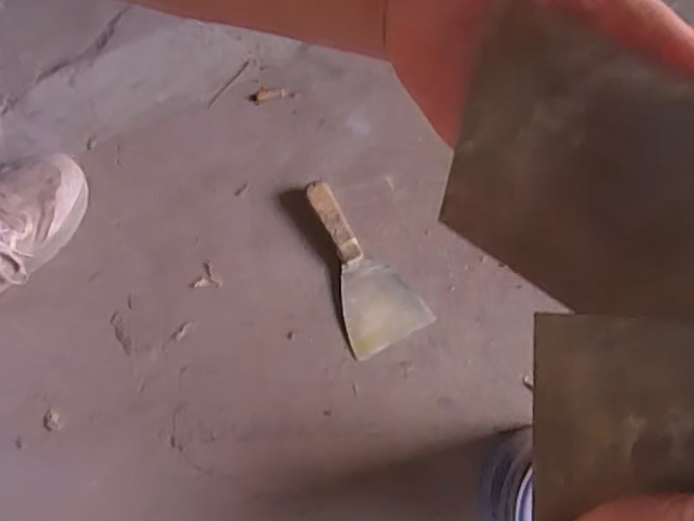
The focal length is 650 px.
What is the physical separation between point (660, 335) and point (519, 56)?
9.8 centimetres

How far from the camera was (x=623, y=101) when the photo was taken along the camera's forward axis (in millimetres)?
195

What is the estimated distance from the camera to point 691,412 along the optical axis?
0.631ft

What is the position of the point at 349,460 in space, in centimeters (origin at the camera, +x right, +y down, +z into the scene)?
(0.2, 21.4, 69.7)

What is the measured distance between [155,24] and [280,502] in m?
0.584

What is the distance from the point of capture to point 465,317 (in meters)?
0.722

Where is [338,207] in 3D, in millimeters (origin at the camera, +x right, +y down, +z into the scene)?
(-9, -60, 744)

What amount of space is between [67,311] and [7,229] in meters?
0.115

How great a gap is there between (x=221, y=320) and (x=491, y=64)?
22.48 inches

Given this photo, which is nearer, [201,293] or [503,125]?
[503,125]

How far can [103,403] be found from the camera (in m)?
0.713

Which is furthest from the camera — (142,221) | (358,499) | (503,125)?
(142,221)

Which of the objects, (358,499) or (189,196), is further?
(189,196)

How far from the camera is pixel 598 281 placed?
200 mm

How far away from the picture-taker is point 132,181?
0.784 meters

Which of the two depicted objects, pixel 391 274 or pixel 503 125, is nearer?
pixel 503 125

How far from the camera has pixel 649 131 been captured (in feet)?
0.631

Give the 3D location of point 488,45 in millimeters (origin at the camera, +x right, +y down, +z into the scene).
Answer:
(47, -71, 216)

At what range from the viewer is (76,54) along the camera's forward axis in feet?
2.700

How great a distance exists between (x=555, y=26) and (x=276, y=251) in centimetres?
56.6

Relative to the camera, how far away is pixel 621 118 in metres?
0.196

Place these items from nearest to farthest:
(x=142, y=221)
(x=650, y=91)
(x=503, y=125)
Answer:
(x=650, y=91) → (x=503, y=125) → (x=142, y=221)

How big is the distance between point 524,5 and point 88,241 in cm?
67.4
